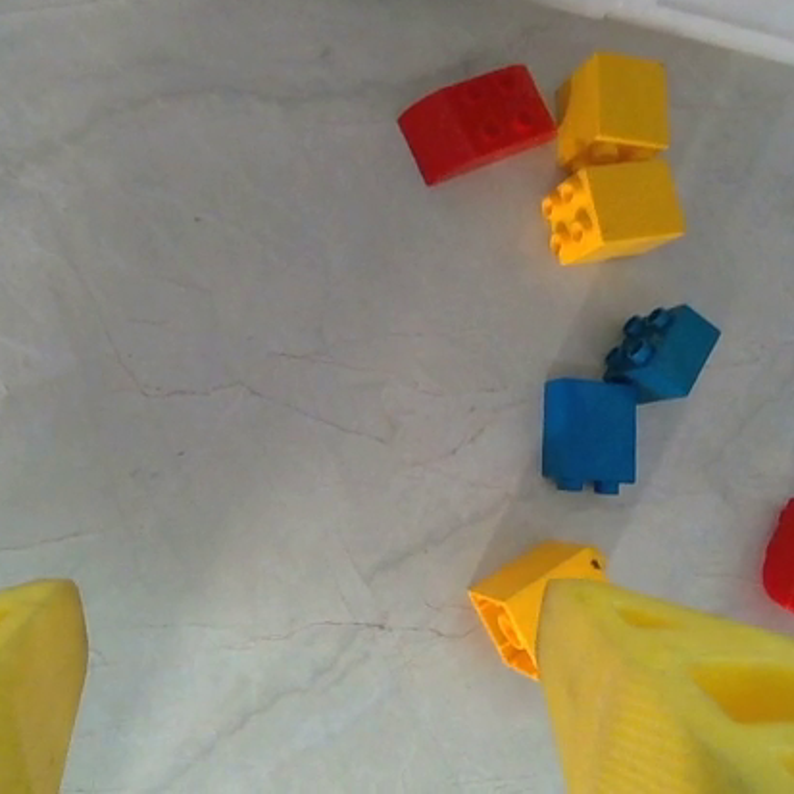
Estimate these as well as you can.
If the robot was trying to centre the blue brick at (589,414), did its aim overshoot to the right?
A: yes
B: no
B
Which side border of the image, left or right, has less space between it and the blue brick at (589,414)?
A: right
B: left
A
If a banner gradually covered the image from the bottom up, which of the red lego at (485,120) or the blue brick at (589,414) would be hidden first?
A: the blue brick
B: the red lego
A
